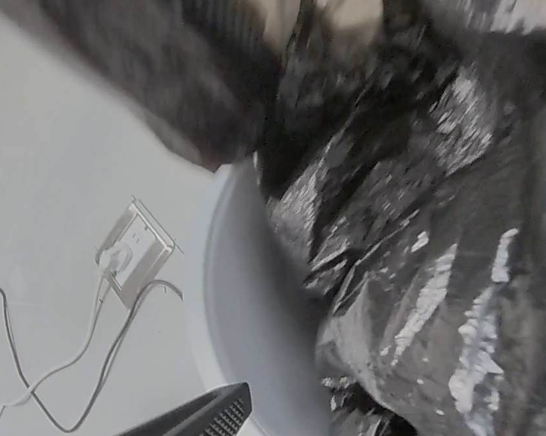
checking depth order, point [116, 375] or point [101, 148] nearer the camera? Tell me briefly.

Point [116, 375], I think.

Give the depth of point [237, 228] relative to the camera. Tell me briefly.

0.178 metres.

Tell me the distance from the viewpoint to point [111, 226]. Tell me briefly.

Somewhere near 0.543 metres.

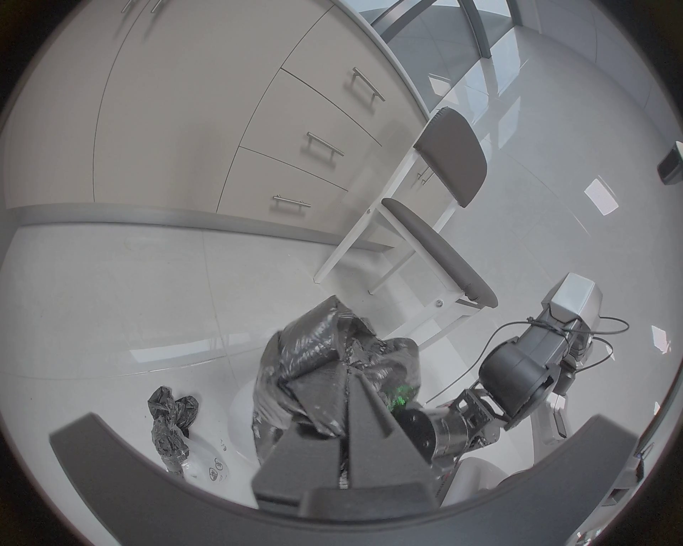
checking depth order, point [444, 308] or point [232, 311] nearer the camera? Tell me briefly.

Point [444, 308], I think.

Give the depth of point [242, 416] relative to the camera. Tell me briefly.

0.292 metres.

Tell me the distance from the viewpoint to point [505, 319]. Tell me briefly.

Somewhere near 0.918 metres.

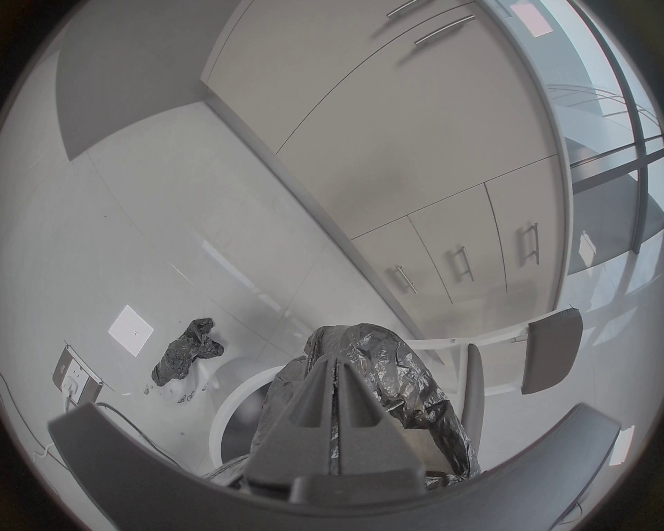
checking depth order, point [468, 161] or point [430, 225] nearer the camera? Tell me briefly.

Point [468, 161], I think.

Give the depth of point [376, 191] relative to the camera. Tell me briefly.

0.463 metres.

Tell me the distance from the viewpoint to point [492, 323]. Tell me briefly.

Somewhere near 0.625 metres.

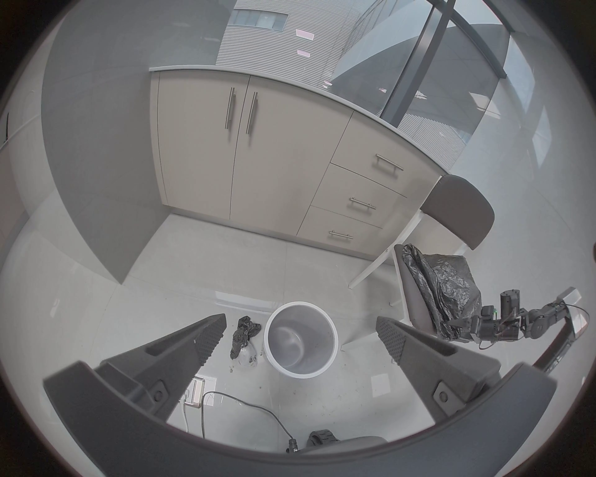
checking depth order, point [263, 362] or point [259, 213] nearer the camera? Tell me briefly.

Point [263, 362], I think.

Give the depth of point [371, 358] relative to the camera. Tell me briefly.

0.653 metres.

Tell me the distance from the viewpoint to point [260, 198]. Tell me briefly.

Somewhere near 0.731 metres.

